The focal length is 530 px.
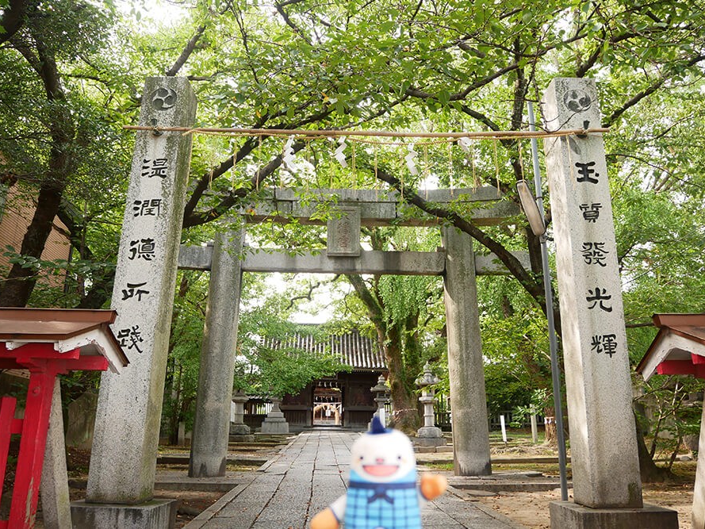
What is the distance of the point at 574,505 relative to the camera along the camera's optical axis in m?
5.20

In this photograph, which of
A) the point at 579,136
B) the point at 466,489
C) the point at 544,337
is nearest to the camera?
the point at 579,136

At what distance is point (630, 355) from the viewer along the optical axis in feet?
32.3

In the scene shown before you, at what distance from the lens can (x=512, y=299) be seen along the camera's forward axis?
539 inches

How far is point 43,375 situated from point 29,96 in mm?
4982

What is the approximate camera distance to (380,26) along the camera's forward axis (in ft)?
20.5

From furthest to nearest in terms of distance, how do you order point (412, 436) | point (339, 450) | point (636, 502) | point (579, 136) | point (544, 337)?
1. point (412, 436)
2. point (339, 450)
3. point (544, 337)
4. point (579, 136)
5. point (636, 502)

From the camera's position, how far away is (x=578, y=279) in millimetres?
5540

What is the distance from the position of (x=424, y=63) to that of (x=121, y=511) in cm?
598

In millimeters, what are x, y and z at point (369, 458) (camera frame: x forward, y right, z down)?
(2474, 79, 912)

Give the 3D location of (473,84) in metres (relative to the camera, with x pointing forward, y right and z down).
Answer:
(7.30, 1.68, -2.51)

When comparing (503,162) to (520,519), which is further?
(503,162)

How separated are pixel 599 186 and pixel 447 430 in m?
26.3

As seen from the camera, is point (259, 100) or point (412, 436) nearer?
point (259, 100)

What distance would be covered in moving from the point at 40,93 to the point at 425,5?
6.73 metres

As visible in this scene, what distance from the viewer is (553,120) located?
6200 mm

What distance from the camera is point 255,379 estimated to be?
19059 millimetres

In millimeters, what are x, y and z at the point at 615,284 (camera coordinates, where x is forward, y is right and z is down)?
(5553, 2808, 211)

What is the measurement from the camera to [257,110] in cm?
683

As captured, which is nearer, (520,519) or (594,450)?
(594,450)

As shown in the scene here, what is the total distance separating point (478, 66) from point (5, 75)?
634 centimetres

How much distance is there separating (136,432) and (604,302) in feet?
16.3

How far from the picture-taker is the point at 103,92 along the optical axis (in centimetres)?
983
